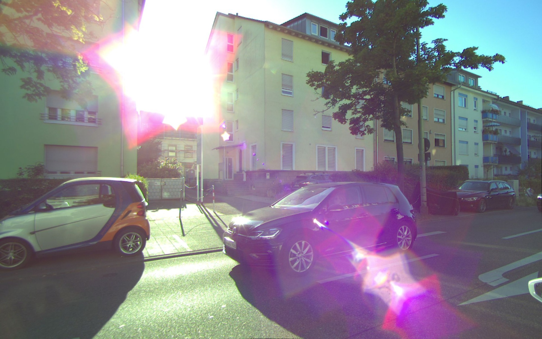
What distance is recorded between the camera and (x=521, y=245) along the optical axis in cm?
607

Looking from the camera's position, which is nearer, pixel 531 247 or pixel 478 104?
pixel 531 247

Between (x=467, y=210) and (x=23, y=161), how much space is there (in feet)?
69.7

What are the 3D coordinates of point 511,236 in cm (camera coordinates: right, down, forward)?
(605, 159, 704)

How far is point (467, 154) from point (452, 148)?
3.79m

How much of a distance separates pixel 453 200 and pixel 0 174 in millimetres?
20524

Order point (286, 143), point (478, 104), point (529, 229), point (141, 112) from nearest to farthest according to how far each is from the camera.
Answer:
1. point (529, 229)
2. point (286, 143)
3. point (478, 104)
4. point (141, 112)

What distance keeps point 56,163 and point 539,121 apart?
6821cm

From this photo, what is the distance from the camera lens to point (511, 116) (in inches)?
1738

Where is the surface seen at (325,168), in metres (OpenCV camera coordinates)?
(4.51, -0.28, 23.77)

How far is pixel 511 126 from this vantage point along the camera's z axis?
44.2 meters

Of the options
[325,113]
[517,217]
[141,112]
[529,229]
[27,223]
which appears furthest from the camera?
[141,112]

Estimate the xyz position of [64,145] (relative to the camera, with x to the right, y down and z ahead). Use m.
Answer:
(-10.82, -1.27, 14.42)

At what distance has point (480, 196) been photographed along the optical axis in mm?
13012

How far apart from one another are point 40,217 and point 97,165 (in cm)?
1150

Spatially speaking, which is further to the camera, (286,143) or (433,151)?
(433,151)

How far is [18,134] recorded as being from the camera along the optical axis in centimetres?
1349

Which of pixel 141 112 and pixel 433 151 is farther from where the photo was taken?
pixel 141 112

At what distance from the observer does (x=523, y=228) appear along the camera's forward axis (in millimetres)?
8160

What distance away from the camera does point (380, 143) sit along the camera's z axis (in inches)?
1075

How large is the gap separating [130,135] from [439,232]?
51.3ft

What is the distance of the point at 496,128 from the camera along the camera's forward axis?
4309 cm

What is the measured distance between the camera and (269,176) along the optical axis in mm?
20865
